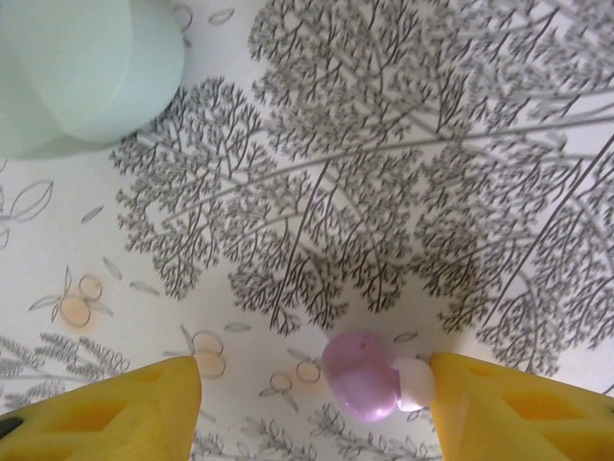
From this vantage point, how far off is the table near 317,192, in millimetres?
93

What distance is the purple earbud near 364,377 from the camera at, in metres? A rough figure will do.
0.09

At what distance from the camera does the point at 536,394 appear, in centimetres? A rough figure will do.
7

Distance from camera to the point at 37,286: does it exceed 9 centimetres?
Yes.

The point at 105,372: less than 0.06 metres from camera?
No.

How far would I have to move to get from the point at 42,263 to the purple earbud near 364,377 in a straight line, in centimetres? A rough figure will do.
11

